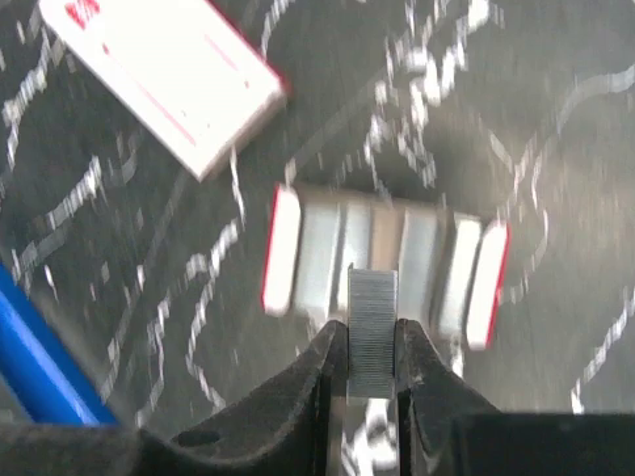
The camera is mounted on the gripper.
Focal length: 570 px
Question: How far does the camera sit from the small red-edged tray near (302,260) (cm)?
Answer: 18.6 centimeters

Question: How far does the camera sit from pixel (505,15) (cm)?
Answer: 17.0 centimeters

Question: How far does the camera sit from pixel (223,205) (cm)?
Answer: 19.5 centimeters

